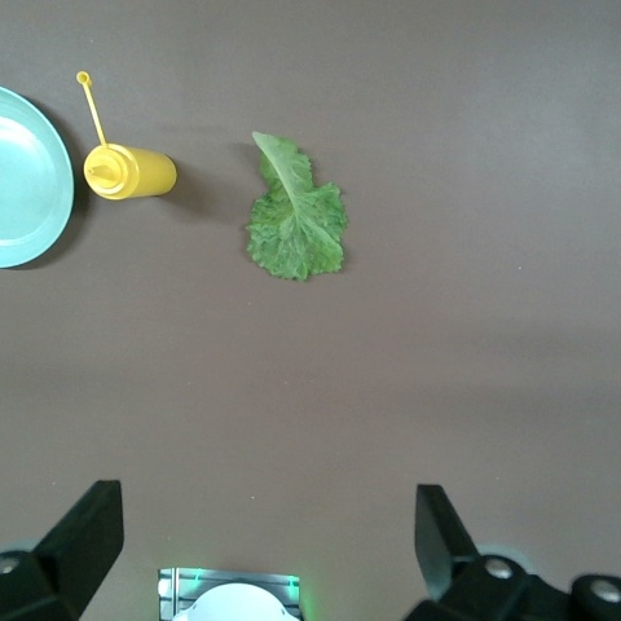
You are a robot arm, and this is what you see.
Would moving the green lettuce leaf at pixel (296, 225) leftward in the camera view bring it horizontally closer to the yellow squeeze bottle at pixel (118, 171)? yes
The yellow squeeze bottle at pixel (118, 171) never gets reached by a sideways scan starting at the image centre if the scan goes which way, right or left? right
